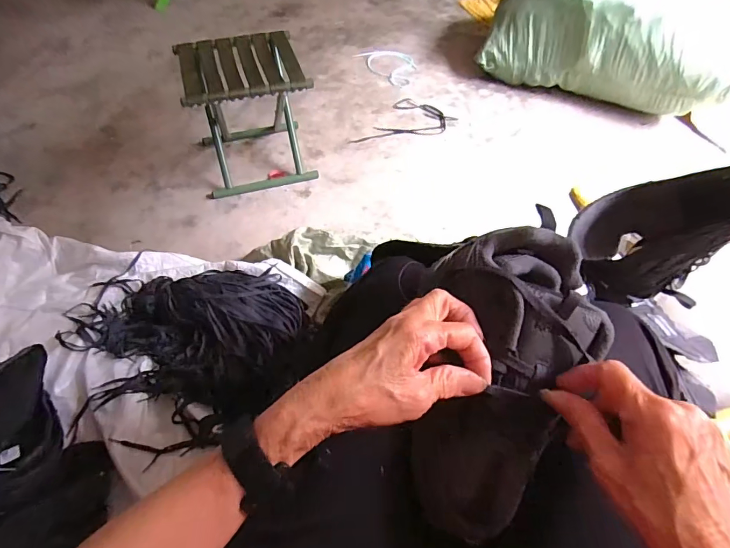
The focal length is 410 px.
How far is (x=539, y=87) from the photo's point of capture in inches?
59.19

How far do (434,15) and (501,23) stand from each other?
0.586 m

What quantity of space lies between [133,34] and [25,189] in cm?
98.2

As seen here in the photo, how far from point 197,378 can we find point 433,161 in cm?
94.1

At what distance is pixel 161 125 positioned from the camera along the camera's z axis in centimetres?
133.0

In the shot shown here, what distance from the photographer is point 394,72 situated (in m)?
1.579

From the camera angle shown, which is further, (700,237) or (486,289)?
(700,237)

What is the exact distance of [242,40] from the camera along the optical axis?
106.9 cm

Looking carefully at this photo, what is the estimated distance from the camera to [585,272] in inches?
19.88

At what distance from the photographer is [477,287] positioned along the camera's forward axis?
1.065 feet

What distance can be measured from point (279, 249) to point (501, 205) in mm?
612

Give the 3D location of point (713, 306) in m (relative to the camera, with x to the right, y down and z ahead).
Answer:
(1.022, 0.095, 1.279)

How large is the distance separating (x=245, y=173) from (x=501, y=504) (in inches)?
42.97

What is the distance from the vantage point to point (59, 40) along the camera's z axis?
1.720 meters

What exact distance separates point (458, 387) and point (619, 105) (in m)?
1.545

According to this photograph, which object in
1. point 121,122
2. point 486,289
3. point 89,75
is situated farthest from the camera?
point 89,75

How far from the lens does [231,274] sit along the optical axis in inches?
35.82

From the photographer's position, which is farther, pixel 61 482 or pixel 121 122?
pixel 121 122

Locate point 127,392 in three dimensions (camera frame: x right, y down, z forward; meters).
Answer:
(-0.444, 0.220, 0.745)

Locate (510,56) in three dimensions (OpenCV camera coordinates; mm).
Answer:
(503, -755, 1468)

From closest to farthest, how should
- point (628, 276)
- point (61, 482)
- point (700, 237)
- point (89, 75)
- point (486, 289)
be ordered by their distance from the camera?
1. point (486, 289)
2. point (700, 237)
3. point (628, 276)
4. point (61, 482)
5. point (89, 75)

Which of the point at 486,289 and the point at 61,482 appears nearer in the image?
the point at 486,289

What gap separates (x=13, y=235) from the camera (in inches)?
37.09
